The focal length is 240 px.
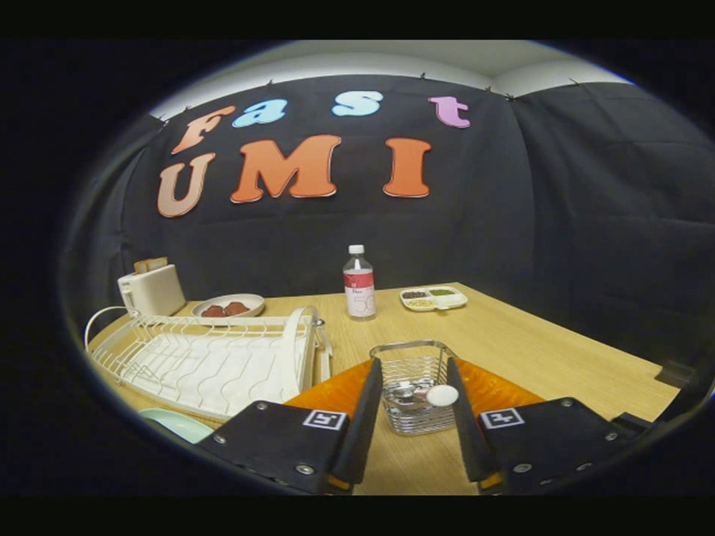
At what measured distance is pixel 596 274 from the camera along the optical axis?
1.711 ft

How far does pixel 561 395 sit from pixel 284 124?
40.47 inches

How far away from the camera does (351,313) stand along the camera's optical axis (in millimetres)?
515

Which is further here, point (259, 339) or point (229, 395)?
point (259, 339)

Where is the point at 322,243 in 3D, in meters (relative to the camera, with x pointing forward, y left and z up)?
(0.746, 0.111, 0.085)

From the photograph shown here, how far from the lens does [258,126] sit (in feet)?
2.193

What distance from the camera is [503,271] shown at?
0.792 m

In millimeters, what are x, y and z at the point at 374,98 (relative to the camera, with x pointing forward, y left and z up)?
(681, -18, 708)

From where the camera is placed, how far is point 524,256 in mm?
786

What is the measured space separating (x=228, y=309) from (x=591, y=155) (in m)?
1.296

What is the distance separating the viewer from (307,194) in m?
0.720

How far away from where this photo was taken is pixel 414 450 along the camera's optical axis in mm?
156

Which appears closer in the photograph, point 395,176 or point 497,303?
point 497,303

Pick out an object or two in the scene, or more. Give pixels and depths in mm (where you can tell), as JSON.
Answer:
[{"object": "wire basket", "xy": [413, 383]}, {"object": "dish rack", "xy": [211, 356], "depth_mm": 341}, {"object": "desk", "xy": [556, 350], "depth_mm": 273}]

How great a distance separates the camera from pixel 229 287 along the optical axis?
744 mm

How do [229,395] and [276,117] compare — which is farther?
[276,117]

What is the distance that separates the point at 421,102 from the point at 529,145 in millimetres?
493

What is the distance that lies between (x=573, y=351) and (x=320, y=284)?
2.267 ft
